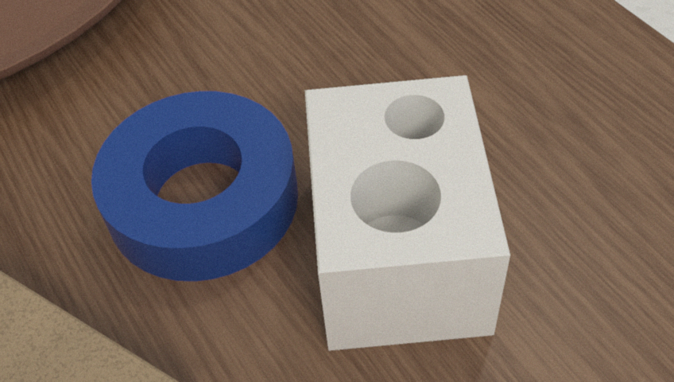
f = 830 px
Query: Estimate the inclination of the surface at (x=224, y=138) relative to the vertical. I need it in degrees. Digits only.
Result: 0
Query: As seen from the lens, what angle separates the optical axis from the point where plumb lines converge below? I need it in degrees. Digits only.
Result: 38
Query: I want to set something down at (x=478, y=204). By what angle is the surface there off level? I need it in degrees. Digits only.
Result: 0
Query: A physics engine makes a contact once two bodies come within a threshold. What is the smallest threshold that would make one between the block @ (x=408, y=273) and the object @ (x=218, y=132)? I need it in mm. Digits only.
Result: 6
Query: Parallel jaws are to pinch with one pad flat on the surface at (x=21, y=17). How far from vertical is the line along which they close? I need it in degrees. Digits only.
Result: 0
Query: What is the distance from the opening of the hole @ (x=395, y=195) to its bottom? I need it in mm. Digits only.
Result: 26
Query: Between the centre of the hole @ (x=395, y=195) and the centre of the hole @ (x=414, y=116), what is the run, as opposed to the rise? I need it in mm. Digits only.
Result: 29
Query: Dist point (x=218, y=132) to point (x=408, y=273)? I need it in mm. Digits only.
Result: 94
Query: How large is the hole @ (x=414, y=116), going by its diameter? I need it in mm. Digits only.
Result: 17
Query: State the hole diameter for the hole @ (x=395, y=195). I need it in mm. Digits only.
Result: 24
